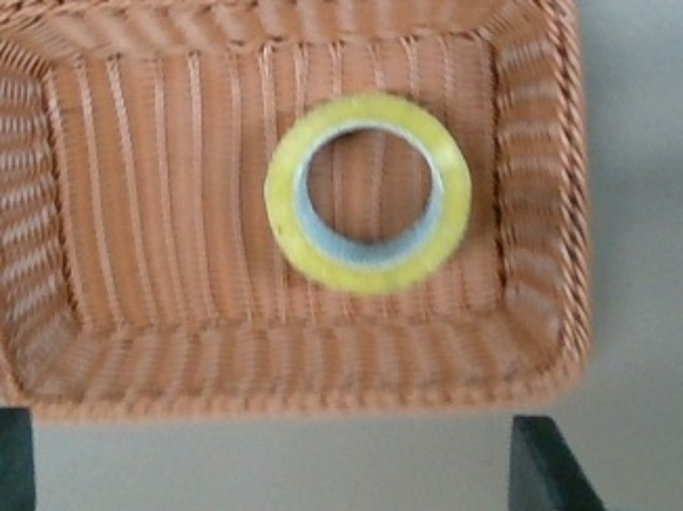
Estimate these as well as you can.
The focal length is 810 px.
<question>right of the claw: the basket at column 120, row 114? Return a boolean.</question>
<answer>False</answer>
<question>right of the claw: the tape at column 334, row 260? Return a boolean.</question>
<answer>True</answer>
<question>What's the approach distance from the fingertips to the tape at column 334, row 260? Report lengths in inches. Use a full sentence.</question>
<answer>To be level with the tape at column 334, row 260, the gripper must still advance 11.3 in.</answer>
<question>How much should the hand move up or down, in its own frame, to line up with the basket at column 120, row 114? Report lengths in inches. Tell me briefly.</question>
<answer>It's 2.2 in up.</answer>
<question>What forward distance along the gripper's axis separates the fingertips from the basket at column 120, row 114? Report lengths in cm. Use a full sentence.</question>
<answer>The approach-axis offset between the TCP and the basket at column 120, row 114 is 33.9 cm.</answer>
